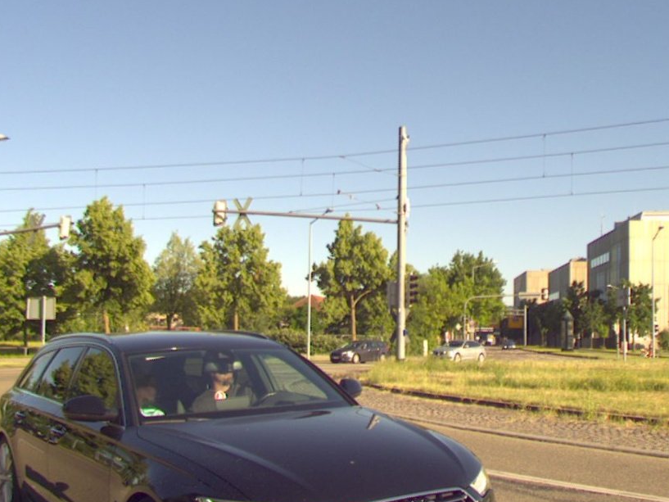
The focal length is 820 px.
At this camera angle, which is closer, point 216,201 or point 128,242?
point 216,201

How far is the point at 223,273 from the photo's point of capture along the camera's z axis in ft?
190

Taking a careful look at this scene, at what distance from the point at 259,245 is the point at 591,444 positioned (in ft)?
154

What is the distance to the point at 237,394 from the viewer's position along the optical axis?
21.6ft

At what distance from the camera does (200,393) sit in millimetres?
6023

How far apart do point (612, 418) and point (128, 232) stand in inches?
1557

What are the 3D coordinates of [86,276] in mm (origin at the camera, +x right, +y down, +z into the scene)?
(-13778, 1409, 45733)

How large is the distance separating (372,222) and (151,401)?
912 inches

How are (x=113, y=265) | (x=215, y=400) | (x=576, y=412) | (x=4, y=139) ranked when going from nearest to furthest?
(x=215, y=400) < (x=576, y=412) < (x=4, y=139) < (x=113, y=265)

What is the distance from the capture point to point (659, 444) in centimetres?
965

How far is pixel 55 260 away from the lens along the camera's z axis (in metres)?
53.3

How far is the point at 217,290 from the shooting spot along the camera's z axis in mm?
54651

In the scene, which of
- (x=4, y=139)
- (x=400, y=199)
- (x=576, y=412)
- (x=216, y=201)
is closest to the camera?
(x=576, y=412)

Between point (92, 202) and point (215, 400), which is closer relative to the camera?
point (215, 400)

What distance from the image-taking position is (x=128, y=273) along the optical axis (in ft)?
152

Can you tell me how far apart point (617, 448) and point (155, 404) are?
5.60m

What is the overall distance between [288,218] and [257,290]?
76.7 ft

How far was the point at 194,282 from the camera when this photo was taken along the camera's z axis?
202 feet

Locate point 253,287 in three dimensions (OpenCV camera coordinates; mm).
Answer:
(-5265, 2377, 53301)

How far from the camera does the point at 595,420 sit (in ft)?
38.9

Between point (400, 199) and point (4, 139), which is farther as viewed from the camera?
point (4, 139)

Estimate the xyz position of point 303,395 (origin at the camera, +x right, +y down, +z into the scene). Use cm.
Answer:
(-22, 99, 572)

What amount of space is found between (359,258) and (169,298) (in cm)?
1456
